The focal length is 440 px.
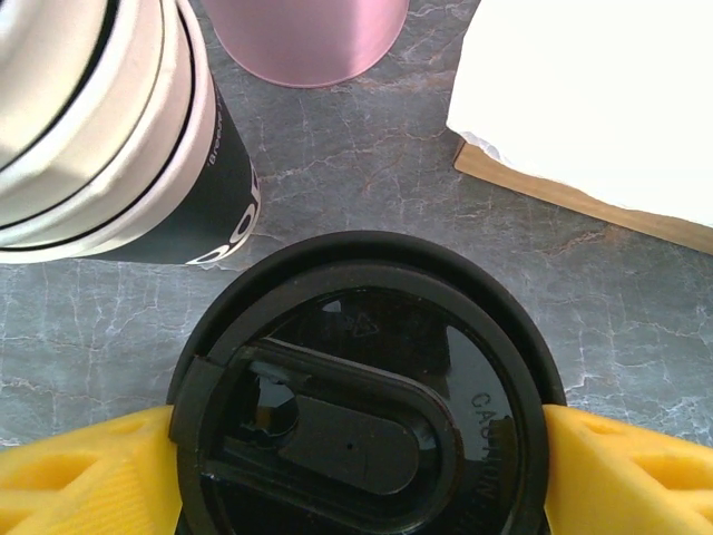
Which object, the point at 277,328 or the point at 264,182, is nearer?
the point at 277,328

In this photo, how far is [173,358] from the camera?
0.21 metres

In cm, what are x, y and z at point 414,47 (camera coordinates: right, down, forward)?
(2.8, -11.2, 22.4)

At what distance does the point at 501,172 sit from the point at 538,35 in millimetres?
57

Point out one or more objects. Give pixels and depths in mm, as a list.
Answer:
- black coffee lid [368,379]: 83 mm

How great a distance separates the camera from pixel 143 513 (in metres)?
0.07

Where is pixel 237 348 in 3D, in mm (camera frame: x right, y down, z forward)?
(-24, 17, 86)

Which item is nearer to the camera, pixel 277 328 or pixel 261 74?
pixel 277 328

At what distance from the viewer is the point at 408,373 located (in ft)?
0.29

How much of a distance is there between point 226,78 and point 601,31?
6.80 inches

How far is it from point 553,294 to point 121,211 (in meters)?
0.18

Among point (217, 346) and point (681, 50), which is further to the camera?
point (681, 50)

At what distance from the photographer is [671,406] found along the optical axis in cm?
19.7

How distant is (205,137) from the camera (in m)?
0.12

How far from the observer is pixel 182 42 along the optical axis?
0.10 metres

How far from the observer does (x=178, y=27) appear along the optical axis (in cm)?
9.7

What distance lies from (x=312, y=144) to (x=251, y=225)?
2.08 inches

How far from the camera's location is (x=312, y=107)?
221 millimetres
